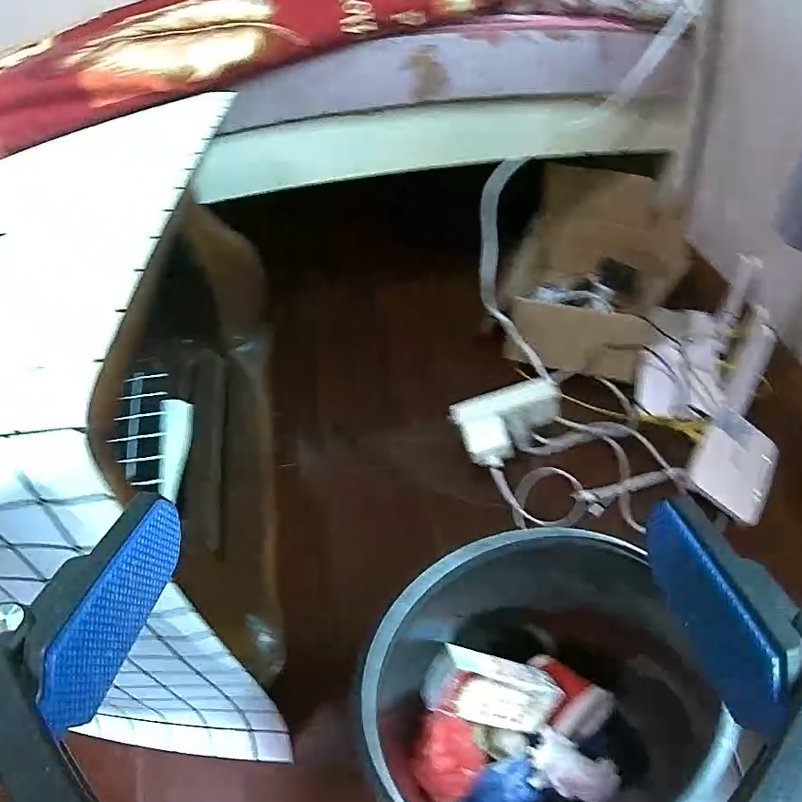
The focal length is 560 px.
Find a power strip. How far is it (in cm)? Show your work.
Pixel: (506, 421)
Edge pixels: (499, 389), (523, 451)
Apparent size = sqrt((523 - 499)^2 + (451 - 389)^2) = 66 px
Actual size: about 8.6 cm
Depth = focal length * actual size / apparent size = 560 * 8.6 / 66 = 73.0 cm
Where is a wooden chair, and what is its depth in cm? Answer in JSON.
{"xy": [224, 402], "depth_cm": 69.1}
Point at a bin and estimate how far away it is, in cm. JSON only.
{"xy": [497, 543], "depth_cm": 35.8}
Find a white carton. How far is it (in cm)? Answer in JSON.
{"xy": [497, 689], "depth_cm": 38.9}
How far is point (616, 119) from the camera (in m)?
0.78
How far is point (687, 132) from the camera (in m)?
0.82
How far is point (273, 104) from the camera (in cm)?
66.9
